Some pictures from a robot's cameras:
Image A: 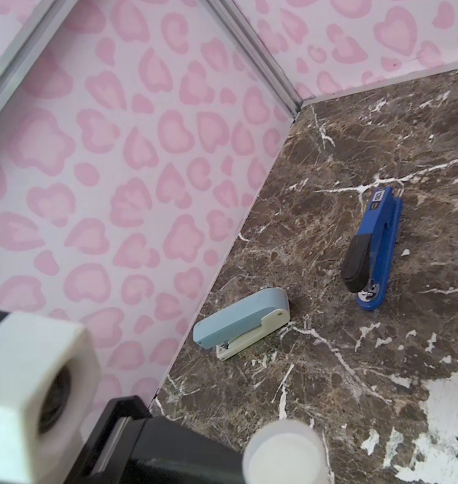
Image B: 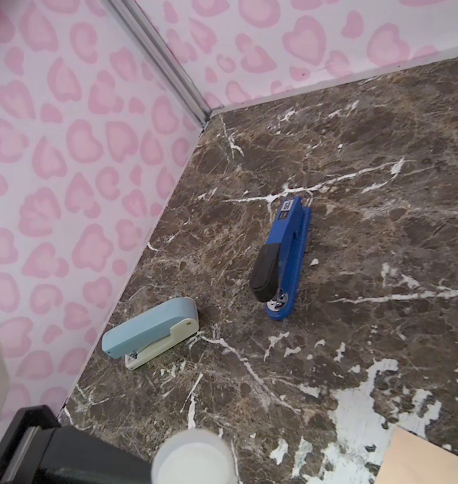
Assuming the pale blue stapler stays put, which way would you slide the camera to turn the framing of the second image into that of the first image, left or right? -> left
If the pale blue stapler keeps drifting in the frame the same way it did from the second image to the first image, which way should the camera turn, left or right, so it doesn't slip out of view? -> right
